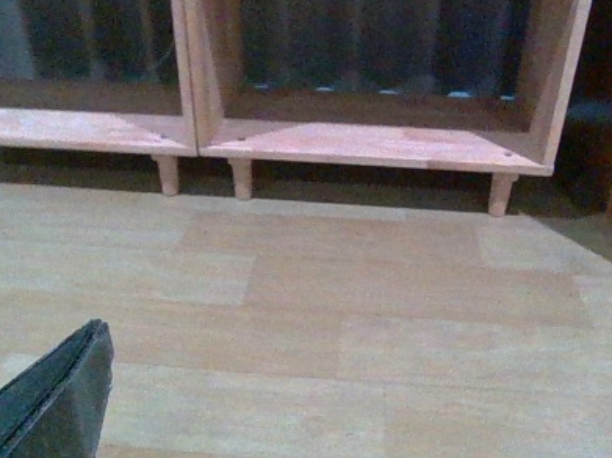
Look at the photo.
> Is it more than 80 cm from the camera to point [398, 118]?
yes
> How much further from the lens than point [526, 369] is point [459, 113]? Measure in centimeters.
40.5 cm
> Which one is less deep in the scene, point [403, 350] or point [396, 216]?
point [403, 350]
